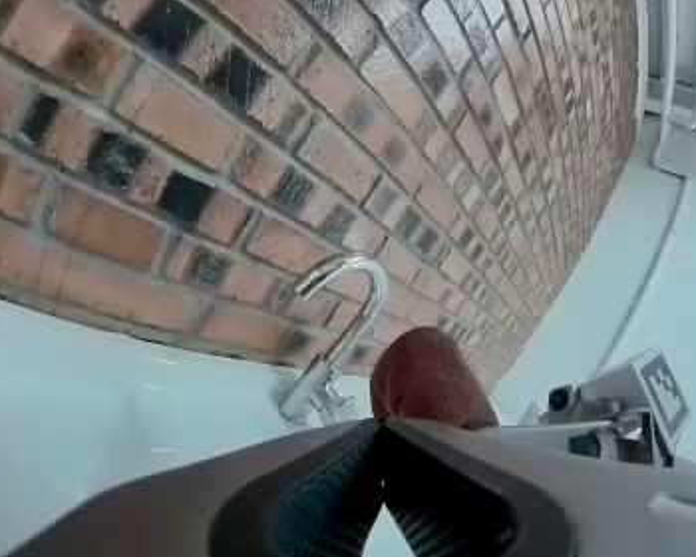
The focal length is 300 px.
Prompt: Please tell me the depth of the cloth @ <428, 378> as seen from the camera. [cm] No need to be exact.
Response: 16

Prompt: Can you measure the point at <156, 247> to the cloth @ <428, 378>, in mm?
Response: 280

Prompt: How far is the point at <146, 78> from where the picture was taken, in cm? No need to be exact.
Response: 20

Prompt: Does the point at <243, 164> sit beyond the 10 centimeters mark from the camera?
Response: Yes.

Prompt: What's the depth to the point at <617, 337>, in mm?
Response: 1104

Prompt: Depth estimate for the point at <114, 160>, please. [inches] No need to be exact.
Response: 9

